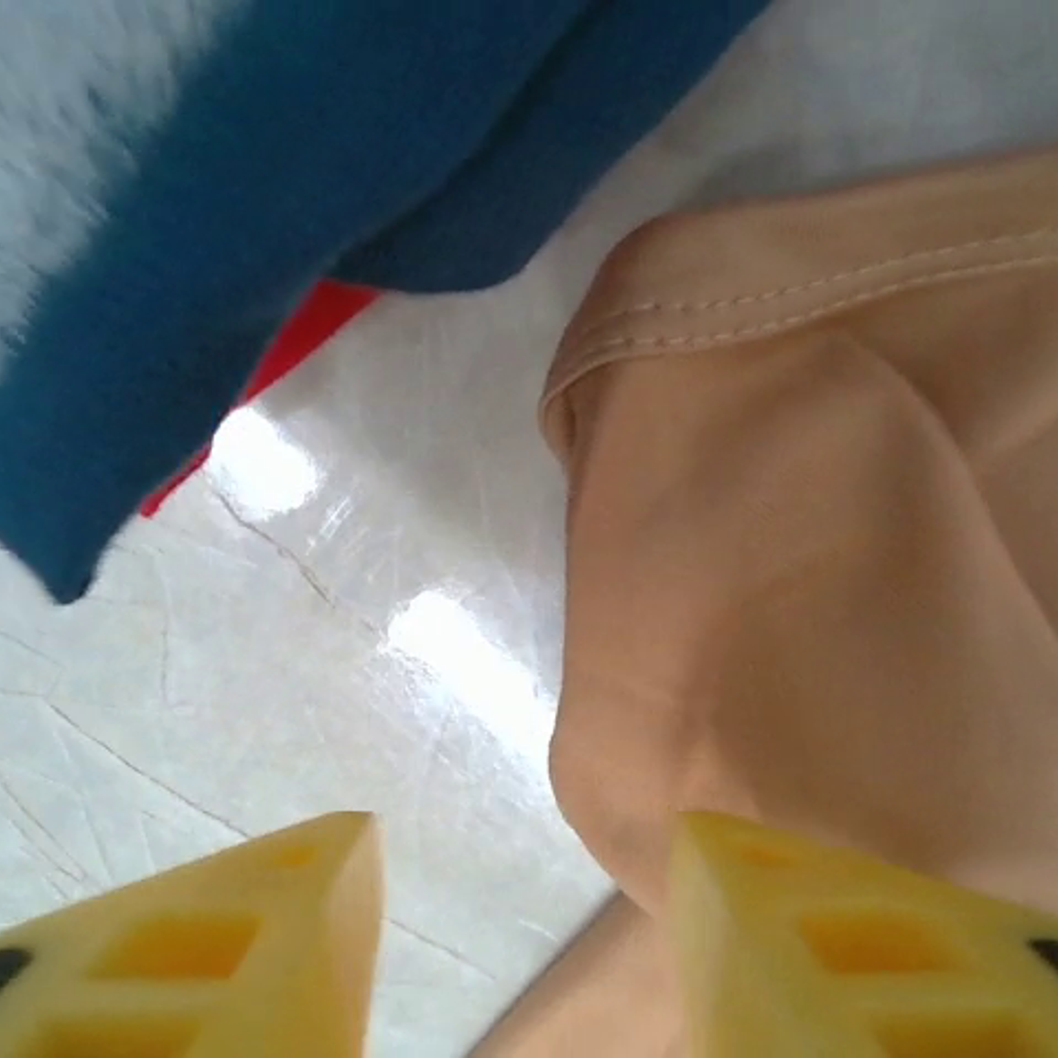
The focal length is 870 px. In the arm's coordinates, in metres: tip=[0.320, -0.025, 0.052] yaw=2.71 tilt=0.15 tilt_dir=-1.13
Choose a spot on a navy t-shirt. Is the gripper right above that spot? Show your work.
Navy t-shirt: at (311, 199)
Where the gripper would land: (547, 704)
Offset right in the picture ≈ -0.013 m
Offset up in the picture ≈ 0.066 m
Picture right, in the arm's axes = (cos(yaw), sin(yaw)) = (cos(2.71), sin(2.71)) = (-0.908, 0.418)
Picture up, in the arm's axes = (-sin(yaw), cos(yaw)) = (-0.418, -0.908)
Move = offset right · picture right + offset up · picture up = -0.013 · (-0.908, 0.418) + 0.066 · (-0.418, -0.908) = (-0.016, -0.065) m
Target = tip + move = (0.320, -0.025) + (-0.016, -0.065) = (0.304, -0.090) m
Distance to move = √((-0.016)² + (-0.065)²) = 0.067 m
Lined up (within 0.02 m)? 0.067 ≥ 0.02, so no
